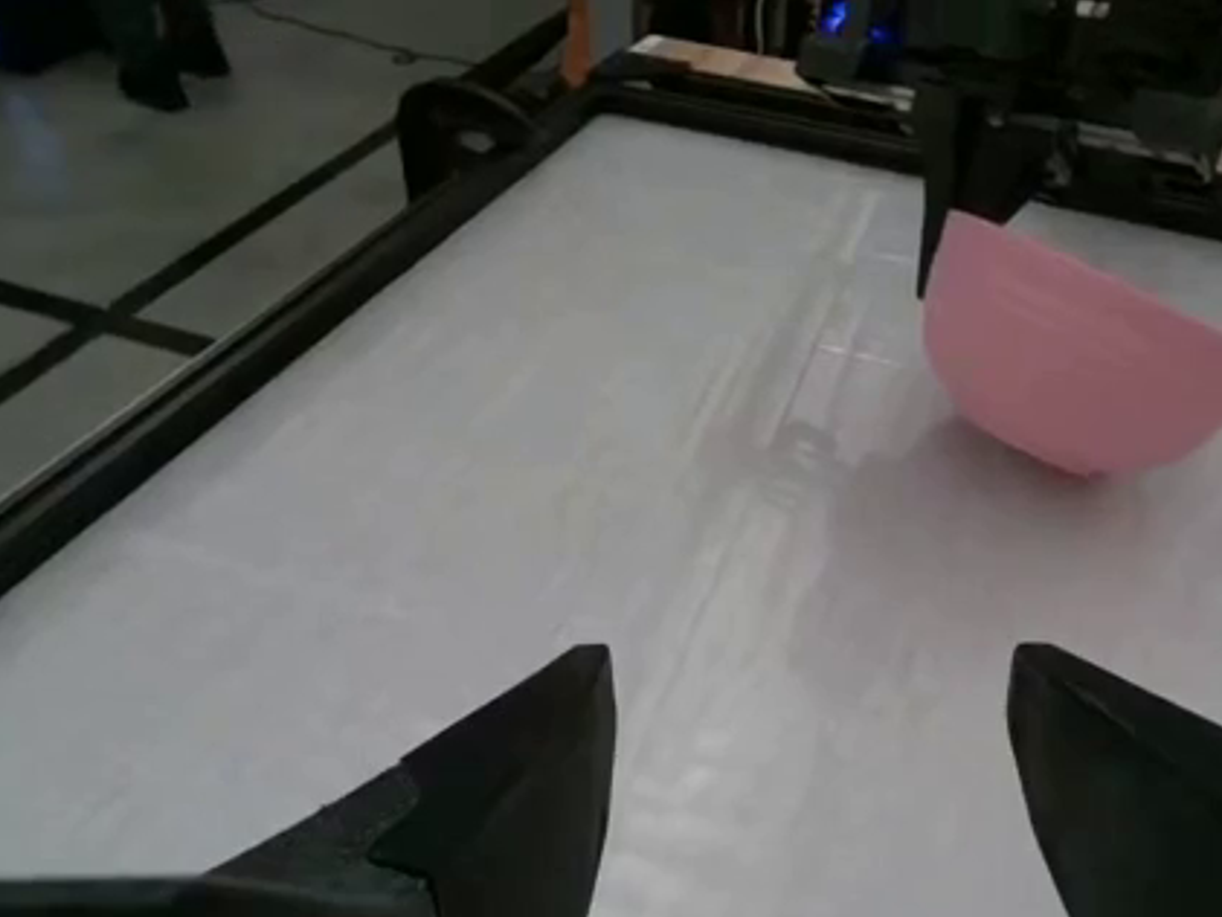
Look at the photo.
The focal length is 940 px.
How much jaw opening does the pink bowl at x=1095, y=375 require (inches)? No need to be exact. 3 in
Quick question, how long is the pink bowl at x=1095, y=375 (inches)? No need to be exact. 5 in
